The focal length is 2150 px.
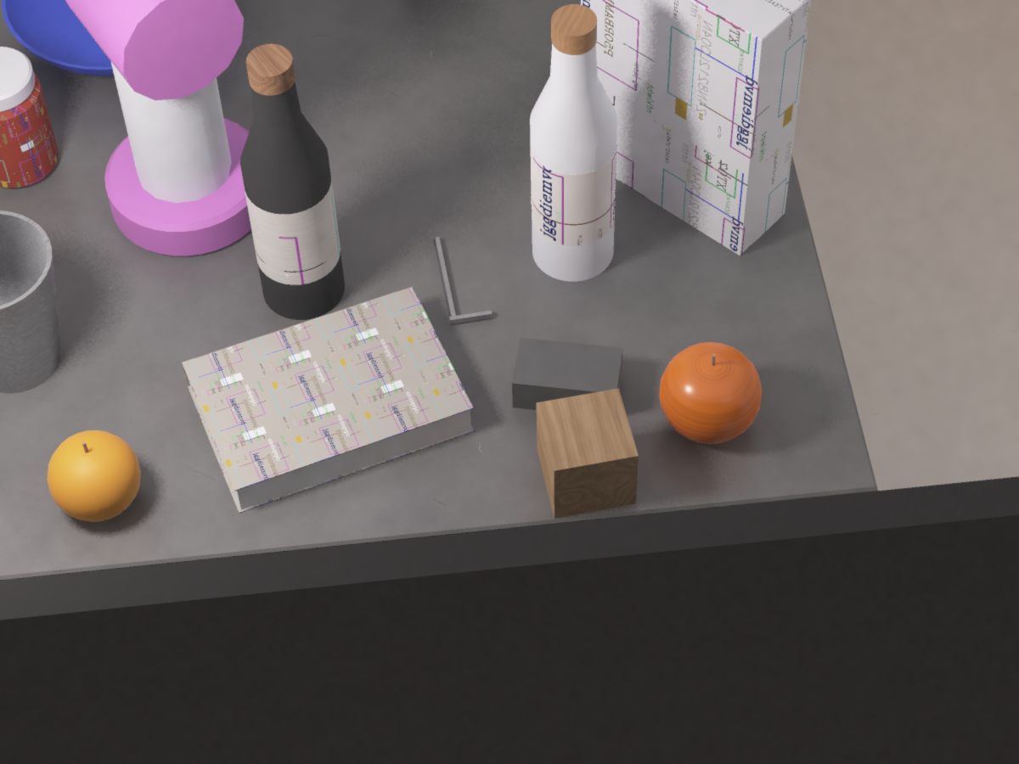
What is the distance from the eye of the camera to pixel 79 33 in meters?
1.728

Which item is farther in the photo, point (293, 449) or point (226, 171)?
point (226, 171)

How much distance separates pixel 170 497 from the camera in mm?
1460

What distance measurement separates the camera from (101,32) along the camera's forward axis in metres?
1.435

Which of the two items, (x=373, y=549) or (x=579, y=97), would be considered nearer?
(x=373, y=549)

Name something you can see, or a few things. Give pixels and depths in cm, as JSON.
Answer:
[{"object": "cube", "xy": [587, 452], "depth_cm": 140.7}, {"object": "bottle", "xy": [573, 155], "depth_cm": 146.1}]

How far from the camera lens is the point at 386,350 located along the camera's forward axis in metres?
1.498

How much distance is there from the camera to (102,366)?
1529mm

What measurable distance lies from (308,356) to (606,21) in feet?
1.031

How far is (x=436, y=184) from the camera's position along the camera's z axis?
64.08 inches

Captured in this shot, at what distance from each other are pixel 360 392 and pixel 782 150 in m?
0.348

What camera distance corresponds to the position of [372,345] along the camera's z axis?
4.923 feet

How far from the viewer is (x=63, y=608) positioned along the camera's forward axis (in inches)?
36.45

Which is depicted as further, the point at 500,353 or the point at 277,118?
the point at 500,353

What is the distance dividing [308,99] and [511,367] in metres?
0.311

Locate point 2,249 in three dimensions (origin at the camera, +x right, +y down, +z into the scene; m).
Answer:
(-0.354, -0.093, 1.499)

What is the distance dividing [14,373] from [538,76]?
1.576 feet

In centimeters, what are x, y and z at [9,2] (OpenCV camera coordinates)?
(-39.7, -30.2, 170.7)
